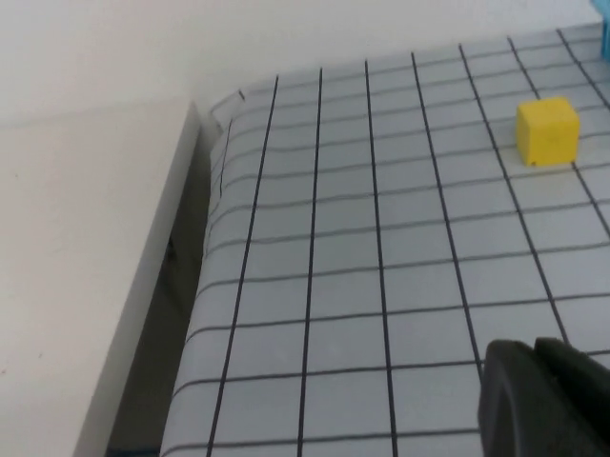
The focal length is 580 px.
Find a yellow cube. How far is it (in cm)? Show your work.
Pixel: (548, 129)
Endpoints: (545, 98), (550, 165)
Span in the image = sqrt((550 - 545)**2 + (165 - 98)**2) = 67 px
Actual span ~ 5.3 cm
Distance from the camera = focal length * actual span / span in the image = 580 * 5.3 / 67 = 45.9 cm
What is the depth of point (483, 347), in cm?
34.0
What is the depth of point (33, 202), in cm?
57.4
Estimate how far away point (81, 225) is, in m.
0.529
